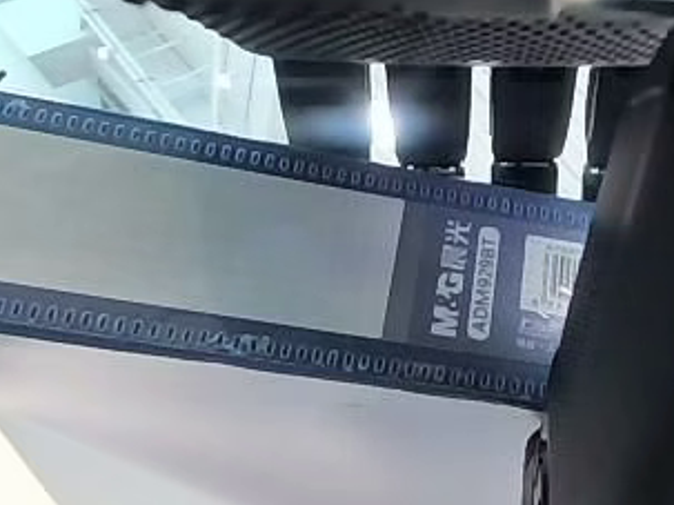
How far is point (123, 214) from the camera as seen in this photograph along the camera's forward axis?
106mm

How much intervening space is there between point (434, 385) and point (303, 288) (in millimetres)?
24

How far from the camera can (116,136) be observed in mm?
111

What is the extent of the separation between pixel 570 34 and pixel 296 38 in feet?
0.101

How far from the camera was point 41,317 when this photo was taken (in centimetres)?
10.3

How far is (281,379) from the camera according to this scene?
9.4cm

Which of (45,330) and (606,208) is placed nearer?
(606,208)

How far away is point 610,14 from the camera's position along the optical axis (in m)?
0.056

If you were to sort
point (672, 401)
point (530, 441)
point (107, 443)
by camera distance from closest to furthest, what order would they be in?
point (672, 401), point (530, 441), point (107, 443)

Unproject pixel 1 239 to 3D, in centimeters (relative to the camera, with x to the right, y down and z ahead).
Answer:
(-4.7, -0.2, 10.8)

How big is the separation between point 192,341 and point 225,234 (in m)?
0.016

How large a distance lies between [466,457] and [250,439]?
0.112 ft

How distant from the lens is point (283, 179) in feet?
0.342

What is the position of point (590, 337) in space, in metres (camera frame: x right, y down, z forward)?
(0.025, 0.008, 0.061)

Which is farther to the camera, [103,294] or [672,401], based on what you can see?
[103,294]

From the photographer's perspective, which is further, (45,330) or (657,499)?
(45,330)

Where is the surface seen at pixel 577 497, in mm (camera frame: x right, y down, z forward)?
(25, 26, 66)

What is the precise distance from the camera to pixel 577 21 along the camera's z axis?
0.059 metres

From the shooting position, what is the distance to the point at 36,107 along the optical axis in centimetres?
11.7

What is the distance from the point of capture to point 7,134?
0.115 m

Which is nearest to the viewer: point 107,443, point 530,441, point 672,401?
point 672,401

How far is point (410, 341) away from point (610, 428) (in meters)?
0.037

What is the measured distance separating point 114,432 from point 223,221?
0.140ft
